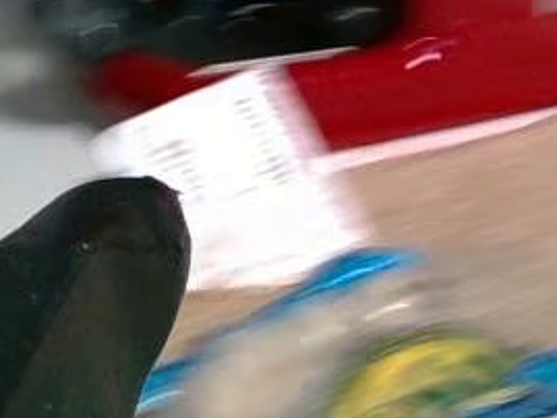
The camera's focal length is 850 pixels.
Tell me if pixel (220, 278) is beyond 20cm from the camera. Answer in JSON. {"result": true}
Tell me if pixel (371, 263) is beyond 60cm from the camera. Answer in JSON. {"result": false}
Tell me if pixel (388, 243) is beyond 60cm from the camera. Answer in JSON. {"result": false}
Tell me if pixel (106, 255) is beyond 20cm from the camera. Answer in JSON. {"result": false}
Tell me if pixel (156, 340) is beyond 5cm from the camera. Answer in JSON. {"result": true}
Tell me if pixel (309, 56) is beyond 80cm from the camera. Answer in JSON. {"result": false}
